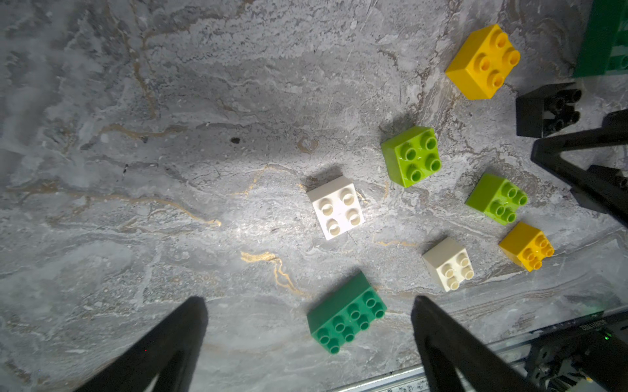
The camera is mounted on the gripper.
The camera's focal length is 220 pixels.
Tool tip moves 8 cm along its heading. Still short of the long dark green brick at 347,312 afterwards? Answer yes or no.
No.
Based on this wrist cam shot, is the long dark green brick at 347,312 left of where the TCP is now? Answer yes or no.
No.
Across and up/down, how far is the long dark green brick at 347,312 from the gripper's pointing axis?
Right by 3.2 cm, down by 8.5 cm.
